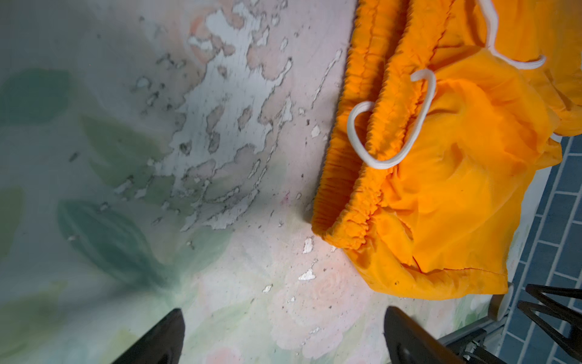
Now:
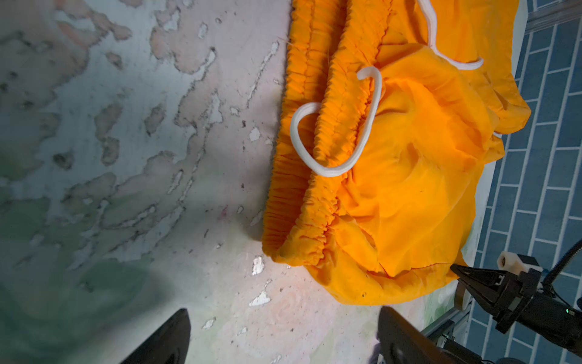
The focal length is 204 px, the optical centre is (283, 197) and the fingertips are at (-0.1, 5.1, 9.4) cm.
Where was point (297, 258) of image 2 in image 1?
[343, 239]
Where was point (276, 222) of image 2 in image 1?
[325, 207]
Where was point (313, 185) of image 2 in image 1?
[363, 175]
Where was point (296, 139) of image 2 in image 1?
[352, 134]
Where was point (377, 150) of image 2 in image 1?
[424, 148]
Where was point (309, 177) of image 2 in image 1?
[359, 169]
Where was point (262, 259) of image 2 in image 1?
[312, 240]
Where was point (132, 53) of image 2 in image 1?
[234, 65]
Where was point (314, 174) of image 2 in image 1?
[365, 166]
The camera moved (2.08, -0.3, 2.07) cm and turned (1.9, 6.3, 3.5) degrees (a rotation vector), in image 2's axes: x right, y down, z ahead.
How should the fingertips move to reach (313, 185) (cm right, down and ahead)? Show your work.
Same point in image 1: (363, 175)
Lens distortion: small
Corrected for the turn = (363, 175) rotated by (-1.9, -6.3, -3.5) degrees = (337, 178)
Disparity in x = 337 - 313 = 24 px
Pixels from centre = 337 - 283 = 54 px
Depth = (focal length · move right - pixels from centre · move ahead) / disparity = (204 · 2.08 - 54 · 2.07) / 24 = (424.32 - 111.78) / 24 = 312.54 / 24 = 13.0 cm
Right of the camera = (x - centre x) · depth / focal length = (313 - 283) · 13.0 / 204 = 1.9 cm
Down from the camera = (y - centre y) · depth / focal length = (185 - 197) · 13.0 / 204 = -0.8 cm
Offset = (right, down, depth) - fingertips = (1.9, -0.8, 13.0) - (-0.1, 5.1, 9.4) = (2.0, -5.9, 3.6) cm
Between the fingers? no
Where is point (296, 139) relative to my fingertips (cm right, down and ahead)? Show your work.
Same point in image 1: (352, 134)
Lens distortion: small
Corrected for the turn = (352, 134) rotated by (-1.9, -6.3, -3.5) degrees = (324, 140)
Disparity in x = 324 - 296 = 28 px
Pixels from centre = 324 - 283 = 41 px
Depth = (focal length · move right - pixels from centre · move ahead) / disparity = (204 · 2.08 - 41 · 2.07) / 28 = (424.32 - 84.87) / 28 = 339.45 / 28 = 12.1 cm
Right of the camera ≈ 0.8 cm
Down from the camera ≈ -3.2 cm
Offset = (right, down, depth) - fingertips = (0.8, -3.2, 12.1) - (-0.1, 5.1, 9.4) = (0.9, -8.3, 2.7) cm
Between the fingers? no
